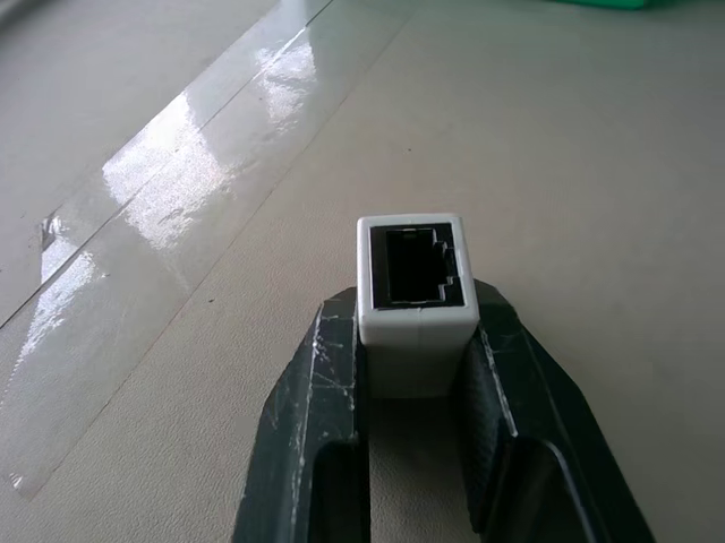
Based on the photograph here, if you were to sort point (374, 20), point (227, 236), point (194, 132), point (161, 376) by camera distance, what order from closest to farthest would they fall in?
point (161, 376)
point (227, 236)
point (194, 132)
point (374, 20)

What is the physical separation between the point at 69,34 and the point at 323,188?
6.01 inches

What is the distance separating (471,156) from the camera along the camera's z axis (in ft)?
0.406

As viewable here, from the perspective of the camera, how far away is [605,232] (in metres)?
0.105

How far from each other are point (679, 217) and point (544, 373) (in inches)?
2.79

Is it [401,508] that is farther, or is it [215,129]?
[215,129]

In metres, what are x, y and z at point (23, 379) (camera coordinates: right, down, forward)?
(-0.076, 0.024, 0.099)

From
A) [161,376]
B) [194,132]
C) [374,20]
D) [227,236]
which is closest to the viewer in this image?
[161,376]

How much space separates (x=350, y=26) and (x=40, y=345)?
0.487ft

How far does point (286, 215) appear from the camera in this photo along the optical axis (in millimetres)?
118

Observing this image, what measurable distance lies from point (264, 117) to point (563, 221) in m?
0.096

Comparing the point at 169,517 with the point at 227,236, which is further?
the point at 227,236

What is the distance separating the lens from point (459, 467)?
2.88 inches

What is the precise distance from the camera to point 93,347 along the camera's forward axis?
0.334ft

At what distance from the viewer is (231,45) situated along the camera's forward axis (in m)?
0.171

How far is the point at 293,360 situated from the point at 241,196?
0.068 metres

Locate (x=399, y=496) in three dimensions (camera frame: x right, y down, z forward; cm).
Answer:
(0.6, 3.7, 7.3)

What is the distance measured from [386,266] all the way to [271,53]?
12.7cm

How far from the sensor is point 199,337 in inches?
3.91

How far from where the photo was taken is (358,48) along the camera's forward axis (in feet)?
0.528

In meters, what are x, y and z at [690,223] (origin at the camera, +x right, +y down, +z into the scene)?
(0.077, -0.012, 0.104)

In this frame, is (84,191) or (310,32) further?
(310,32)

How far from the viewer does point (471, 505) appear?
0.069 metres
